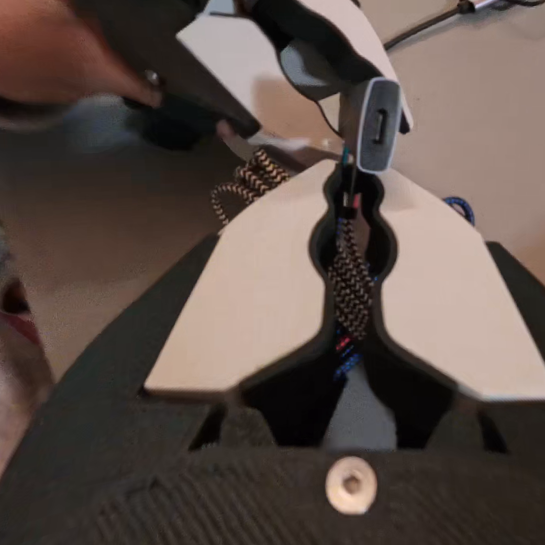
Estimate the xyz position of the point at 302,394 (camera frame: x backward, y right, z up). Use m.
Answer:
(-0.078, 0.006, -0.020)

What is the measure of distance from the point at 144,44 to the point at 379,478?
0.133 meters

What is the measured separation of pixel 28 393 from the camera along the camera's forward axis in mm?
229

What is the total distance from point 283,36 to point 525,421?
0.181 meters

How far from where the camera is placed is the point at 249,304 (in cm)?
8.4

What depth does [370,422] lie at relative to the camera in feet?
0.575

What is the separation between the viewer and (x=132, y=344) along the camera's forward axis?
0.264 ft

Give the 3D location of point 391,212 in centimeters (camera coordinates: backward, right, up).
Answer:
(-10.1, 3.0, 1.5)

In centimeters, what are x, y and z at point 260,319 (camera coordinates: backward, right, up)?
(-8.1, -0.1, -0.8)

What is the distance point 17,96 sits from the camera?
19.8 centimetres

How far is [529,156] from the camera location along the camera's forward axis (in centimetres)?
19.0

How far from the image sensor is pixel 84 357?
0.262 feet

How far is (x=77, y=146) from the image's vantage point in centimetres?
24.6

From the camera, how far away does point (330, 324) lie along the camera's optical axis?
0.078m
